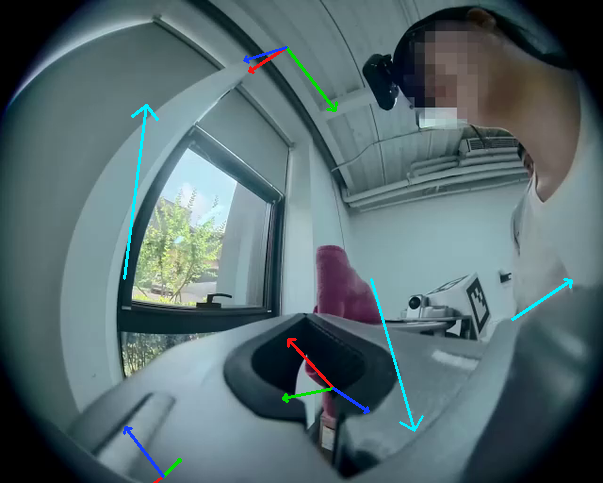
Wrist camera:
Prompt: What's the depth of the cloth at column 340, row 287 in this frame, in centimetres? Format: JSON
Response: {"result_cm": 12.1}

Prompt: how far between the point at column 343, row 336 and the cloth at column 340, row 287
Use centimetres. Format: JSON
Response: {"result_cm": 5.3}

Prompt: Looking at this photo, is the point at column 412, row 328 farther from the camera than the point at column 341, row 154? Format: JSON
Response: {"result": false}

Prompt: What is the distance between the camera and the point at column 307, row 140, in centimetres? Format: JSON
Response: {"result_cm": 120.3}

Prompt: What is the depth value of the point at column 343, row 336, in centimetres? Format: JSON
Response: {"result_cm": 7.1}

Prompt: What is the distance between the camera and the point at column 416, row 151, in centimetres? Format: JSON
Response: {"result_cm": 148.9}

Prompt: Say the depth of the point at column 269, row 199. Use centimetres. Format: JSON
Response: {"result_cm": 102.6}

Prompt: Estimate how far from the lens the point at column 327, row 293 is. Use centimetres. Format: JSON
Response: {"result_cm": 11.9}

